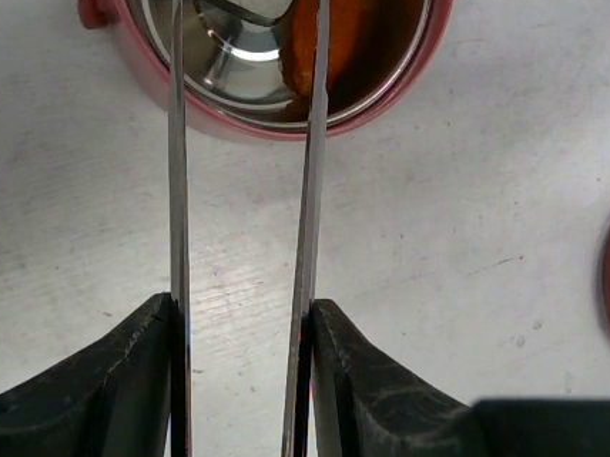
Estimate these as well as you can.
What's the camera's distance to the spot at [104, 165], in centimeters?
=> It's 26.7 cm away.
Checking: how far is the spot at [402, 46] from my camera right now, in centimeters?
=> Roughly 25.6 cm.
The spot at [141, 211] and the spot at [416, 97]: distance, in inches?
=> Straight line: 6.4 in.
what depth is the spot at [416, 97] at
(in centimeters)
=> Depth: 31.9 cm.
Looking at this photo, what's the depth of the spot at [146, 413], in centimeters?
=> Its depth is about 10.7 cm.
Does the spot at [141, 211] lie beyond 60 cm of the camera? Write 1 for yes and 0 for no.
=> 0
